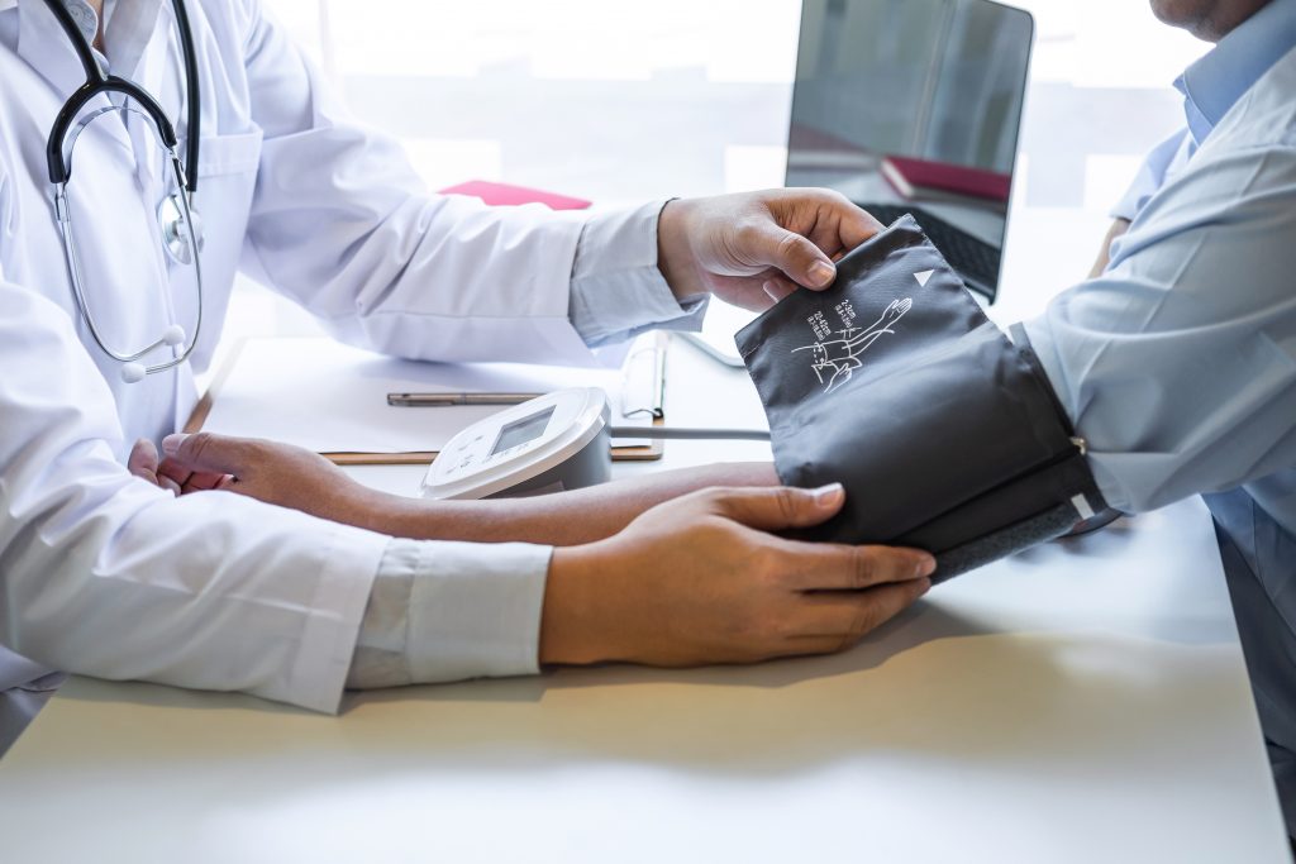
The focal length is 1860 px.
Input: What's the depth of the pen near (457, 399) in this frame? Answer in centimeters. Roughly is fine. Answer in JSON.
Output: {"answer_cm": 124}
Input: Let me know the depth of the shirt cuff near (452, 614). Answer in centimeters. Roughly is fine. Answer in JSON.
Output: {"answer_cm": 94}
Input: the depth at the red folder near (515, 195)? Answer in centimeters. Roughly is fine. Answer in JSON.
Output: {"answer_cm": 156}
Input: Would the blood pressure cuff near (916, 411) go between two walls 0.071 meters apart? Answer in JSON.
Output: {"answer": false}
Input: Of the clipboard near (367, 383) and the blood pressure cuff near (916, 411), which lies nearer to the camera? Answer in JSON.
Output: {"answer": "blood pressure cuff"}
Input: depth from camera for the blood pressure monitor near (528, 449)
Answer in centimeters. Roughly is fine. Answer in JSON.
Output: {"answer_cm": 108}
